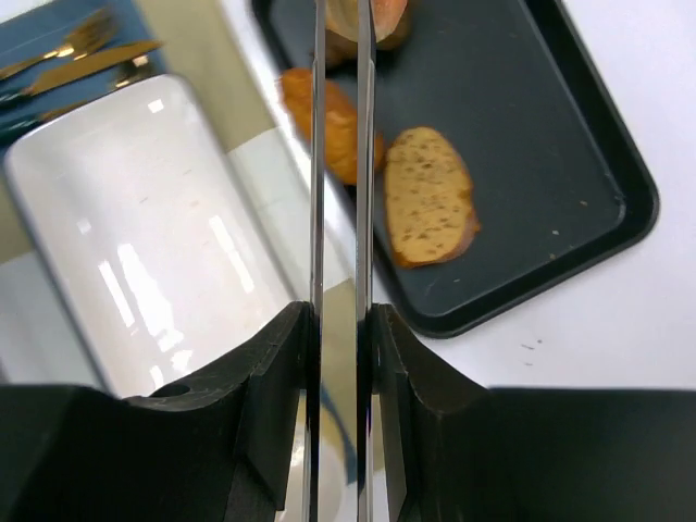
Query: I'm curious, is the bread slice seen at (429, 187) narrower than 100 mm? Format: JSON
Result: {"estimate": true}
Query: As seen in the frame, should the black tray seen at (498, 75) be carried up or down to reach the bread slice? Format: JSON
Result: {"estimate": "down"}
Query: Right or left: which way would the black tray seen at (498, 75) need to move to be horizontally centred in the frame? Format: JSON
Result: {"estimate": "left"}
